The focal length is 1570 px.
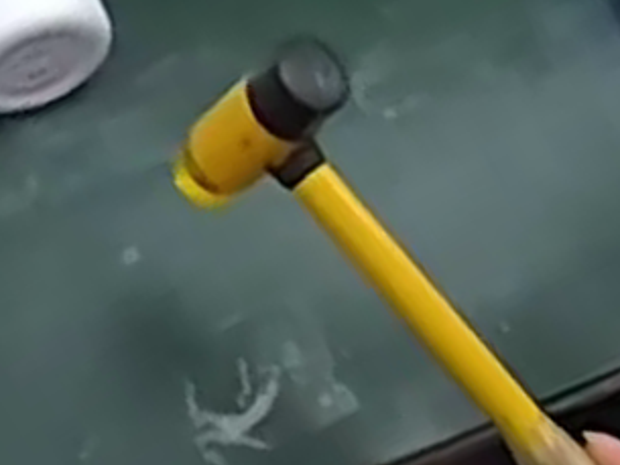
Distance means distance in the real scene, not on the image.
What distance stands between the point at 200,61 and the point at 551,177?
13.5 cm

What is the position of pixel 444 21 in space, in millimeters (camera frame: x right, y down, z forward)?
(50, -80, 592)

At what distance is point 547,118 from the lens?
0.570 meters

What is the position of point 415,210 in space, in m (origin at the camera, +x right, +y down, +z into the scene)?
(0.037, -0.008, 0.548)

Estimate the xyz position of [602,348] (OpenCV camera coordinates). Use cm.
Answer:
(9.9, 3.9, 53.8)

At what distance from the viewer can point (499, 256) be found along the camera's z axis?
21.60 inches

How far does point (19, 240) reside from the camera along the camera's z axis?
1.751 ft

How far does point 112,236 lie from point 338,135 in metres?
0.088

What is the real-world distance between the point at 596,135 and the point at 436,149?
0.193 ft

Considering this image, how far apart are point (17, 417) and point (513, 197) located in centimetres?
18.9

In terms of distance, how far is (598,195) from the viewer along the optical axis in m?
0.560

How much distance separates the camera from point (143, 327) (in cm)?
52.5

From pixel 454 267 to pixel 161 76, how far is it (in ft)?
0.425

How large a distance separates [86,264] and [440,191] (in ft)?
0.415

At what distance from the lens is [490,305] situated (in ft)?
1.786

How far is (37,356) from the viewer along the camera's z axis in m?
0.515

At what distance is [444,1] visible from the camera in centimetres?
59.6

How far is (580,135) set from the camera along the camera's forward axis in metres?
0.569
